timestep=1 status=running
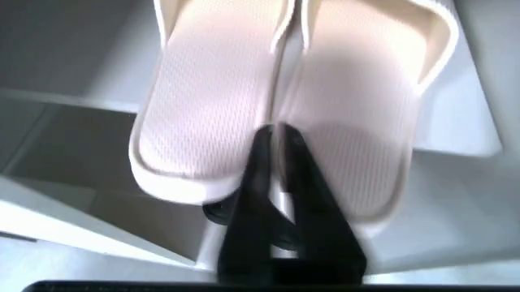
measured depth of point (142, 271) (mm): 687
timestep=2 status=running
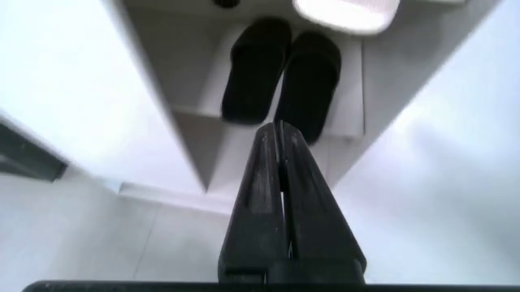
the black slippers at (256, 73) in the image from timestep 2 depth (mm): 408
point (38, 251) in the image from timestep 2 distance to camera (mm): 710
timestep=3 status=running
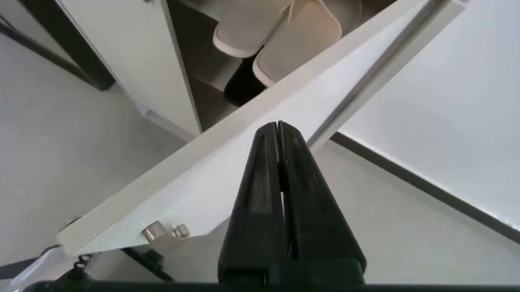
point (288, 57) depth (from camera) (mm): 422
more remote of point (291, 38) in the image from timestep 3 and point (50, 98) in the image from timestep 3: point (50, 98) in the image from timestep 3
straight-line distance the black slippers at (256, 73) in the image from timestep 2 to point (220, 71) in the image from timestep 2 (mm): 68
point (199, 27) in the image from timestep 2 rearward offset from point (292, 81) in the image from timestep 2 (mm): 80
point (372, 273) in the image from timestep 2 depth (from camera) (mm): 712
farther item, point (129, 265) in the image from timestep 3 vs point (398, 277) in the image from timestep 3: point (398, 277) in the image from timestep 3
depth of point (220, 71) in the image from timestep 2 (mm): 439
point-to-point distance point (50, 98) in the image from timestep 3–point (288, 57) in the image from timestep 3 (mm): 1050
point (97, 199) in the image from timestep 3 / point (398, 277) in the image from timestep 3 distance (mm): 1122
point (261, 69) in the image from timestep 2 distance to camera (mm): 409
